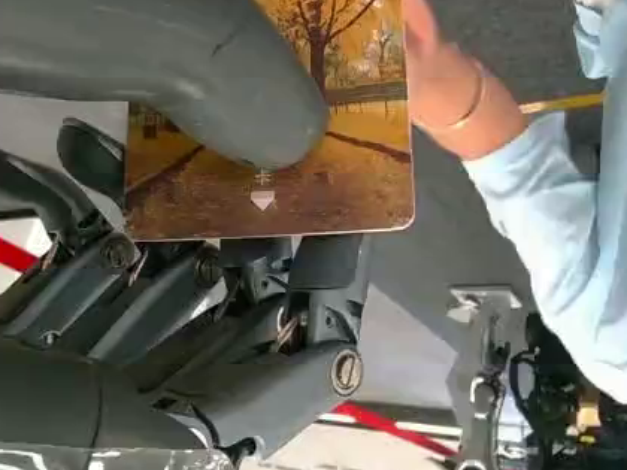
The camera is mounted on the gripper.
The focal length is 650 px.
**If I'm looking through this camera, how far away is point (x=626, y=199)?
a. 0.651 m b. 0.323 m**
a

**How far is point (x=545, y=188) located from point (x=612, y=223)?
a. 0.050 m b. 0.074 m c. 0.033 m d. 0.110 m**
b

**Is the camera more than 1.6 m away from point (x=553, y=264)?
a. No b. Yes**
a

**Not the pixel distance, the real one: how far is point (x=626, y=199) from point (x=608, y=349)?
a. 0.090 m b. 0.152 m**
b

**Using depth, how far is point (x=553, y=264) from point (x=602, y=203)?
a. 0.079 m b. 0.040 m**
a

